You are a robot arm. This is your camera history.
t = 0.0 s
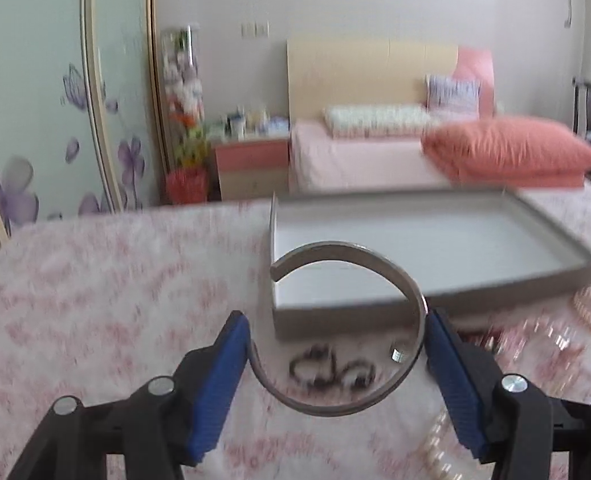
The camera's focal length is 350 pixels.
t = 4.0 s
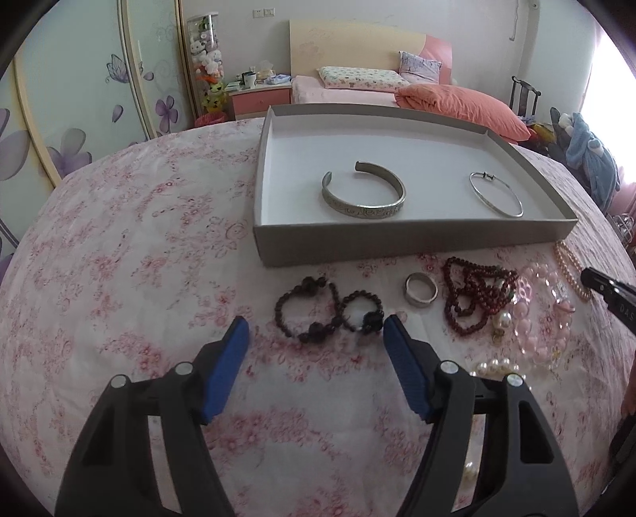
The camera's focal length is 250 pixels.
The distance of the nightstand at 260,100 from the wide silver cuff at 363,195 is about 178 centimeters.
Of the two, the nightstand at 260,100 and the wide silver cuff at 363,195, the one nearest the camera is the wide silver cuff.
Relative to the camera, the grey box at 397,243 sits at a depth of 14 centimeters.
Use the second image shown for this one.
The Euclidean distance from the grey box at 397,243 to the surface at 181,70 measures 221 centimeters.
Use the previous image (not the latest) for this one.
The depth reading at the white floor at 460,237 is 37 centimeters.
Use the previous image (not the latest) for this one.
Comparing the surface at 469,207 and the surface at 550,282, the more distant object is the surface at 469,207.
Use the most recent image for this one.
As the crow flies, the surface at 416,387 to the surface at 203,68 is 214 centimeters.
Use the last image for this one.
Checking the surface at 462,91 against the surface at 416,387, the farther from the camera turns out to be the surface at 462,91.
